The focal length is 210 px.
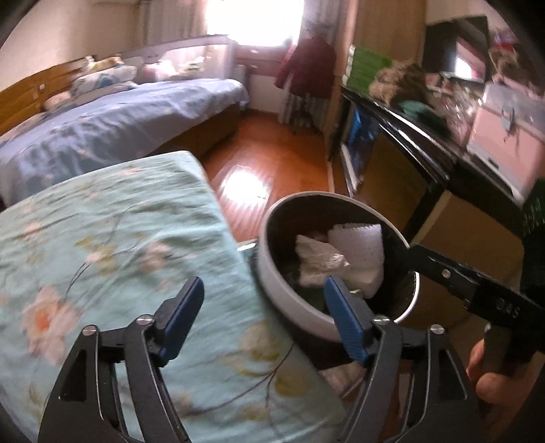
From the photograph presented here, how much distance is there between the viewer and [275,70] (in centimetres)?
198.0

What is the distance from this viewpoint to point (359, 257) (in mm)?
238

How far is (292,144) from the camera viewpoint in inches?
70.35

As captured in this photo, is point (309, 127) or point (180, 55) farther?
point (309, 127)

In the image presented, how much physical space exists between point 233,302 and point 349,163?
35.70 inches

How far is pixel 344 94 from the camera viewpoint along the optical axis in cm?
108.2

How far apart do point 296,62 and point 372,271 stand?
6.677 feet

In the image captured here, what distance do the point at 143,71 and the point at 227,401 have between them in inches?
99.92

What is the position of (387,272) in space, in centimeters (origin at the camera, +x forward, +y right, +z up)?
(24.8, 17.1, -6.6)

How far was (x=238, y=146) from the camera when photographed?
1598 millimetres

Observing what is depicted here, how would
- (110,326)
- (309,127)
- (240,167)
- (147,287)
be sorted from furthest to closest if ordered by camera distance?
1. (309,127)
2. (240,167)
3. (147,287)
4. (110,326)

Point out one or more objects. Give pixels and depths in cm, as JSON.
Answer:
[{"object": "dark red jacket", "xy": [306, 65], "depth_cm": 151.1}, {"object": "blue cover", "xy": [112, 116], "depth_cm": 51.4}, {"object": "teal flowered bedspread", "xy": [112, 245], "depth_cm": 20.9}]

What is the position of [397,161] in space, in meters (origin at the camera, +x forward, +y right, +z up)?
(0.382, 0.298, 0.139)

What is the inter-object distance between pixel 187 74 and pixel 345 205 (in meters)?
2.010

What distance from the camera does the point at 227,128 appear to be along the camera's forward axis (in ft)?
5.066

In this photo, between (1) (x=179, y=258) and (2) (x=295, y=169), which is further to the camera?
(2) (x=295, y=169)

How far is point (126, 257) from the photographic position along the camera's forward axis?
0.659ft

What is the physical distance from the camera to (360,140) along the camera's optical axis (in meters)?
0.811
